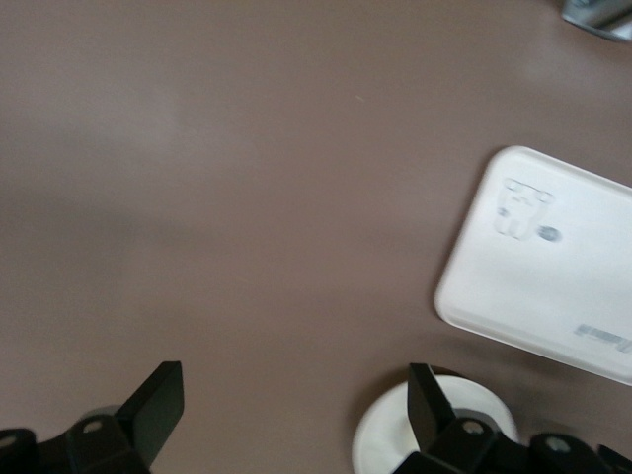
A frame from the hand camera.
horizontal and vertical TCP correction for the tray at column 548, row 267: 11.3 inches right, 0.2 inches up
